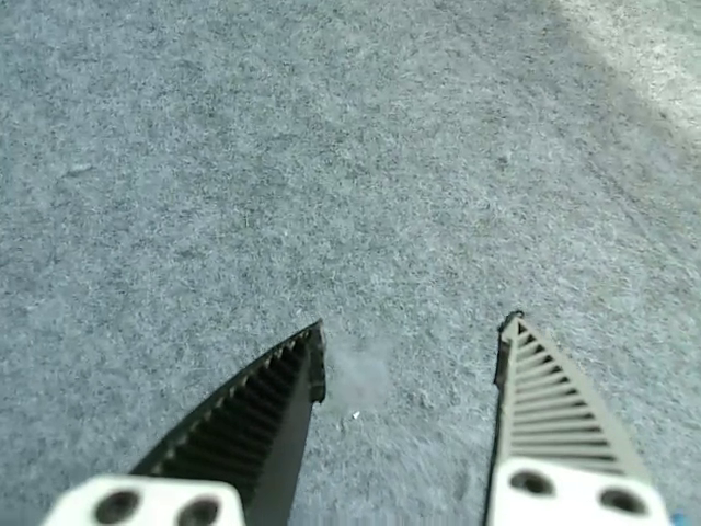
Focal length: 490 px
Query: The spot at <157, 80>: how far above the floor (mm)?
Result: 0 mm.
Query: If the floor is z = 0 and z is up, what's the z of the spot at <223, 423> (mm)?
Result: 91 mm.
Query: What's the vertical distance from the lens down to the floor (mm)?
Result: 189 mm.
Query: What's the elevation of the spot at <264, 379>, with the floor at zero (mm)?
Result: 79 mm.
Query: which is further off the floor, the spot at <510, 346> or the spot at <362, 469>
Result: The spot at <510, 346>.
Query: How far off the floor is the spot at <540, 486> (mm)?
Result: 107 mm.
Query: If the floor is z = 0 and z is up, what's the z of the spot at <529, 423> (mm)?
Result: 96 mm.
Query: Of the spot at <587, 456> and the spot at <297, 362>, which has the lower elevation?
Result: The spot at <297, 362>.
